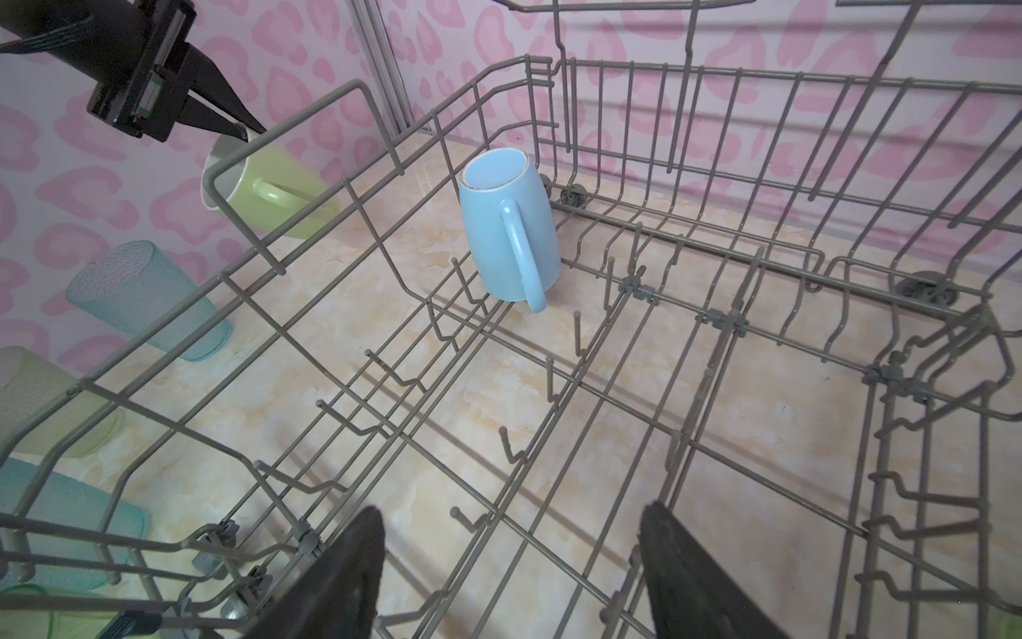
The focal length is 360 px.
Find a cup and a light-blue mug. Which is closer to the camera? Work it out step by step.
Cup: pixel (129, 287), depth ≈ 33.1 cm
Light-blue mug: pixel (505, 205), depth ≈ 26.6 cm
Comparison: 26.6 < 33.1
Answer: light-blue mug
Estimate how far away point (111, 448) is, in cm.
36.7
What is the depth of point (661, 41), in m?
0.39
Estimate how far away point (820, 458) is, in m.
0.26
